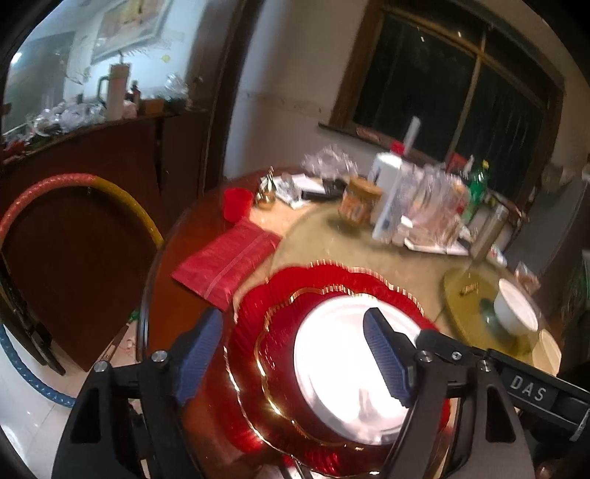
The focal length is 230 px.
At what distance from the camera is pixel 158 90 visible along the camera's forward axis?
771 mm

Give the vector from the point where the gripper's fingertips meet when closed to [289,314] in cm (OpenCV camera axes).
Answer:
(-0.3, 2.1, 6.1)

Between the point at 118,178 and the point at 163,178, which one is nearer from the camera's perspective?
the point at 118,178

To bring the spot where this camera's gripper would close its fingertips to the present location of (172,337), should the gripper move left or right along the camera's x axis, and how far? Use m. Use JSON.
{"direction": "left", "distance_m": 0.122}

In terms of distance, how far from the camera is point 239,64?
1.117 meters

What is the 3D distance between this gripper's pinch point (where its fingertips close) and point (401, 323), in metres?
0.118

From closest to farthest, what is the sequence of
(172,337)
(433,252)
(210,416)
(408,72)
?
(210,416) → (172,337) → (433,252) → (408,72)

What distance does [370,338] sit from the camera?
10.5 cm

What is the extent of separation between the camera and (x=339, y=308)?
18.1 cm

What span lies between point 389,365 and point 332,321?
95 millimetres

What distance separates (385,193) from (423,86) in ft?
4.943

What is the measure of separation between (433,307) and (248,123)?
1736 mm

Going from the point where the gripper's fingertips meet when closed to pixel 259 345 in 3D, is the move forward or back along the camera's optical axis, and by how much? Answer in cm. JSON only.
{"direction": "forward", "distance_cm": 2.5}

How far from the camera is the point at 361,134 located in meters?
1.379

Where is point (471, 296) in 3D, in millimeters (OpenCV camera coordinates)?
(373, 98, 357)

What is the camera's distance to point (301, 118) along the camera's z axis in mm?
1443

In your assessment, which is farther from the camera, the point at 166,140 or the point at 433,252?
the point at 166,140

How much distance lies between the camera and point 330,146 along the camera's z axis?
1498 millimetres

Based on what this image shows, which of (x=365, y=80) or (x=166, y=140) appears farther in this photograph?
(x=365, y=80)

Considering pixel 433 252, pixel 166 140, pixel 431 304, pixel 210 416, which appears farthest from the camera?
pixel 166 140

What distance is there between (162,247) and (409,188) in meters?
0.416

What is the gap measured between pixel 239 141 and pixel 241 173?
275 mm

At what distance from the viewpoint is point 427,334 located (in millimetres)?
123

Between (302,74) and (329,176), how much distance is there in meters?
1.160

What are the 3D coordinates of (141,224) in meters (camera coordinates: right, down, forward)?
(-0.667, -0.108, 0.842)

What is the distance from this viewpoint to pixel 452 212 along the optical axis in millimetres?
470

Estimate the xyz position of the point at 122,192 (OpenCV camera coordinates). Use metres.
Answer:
(-0.642, -0.215, 0.659)
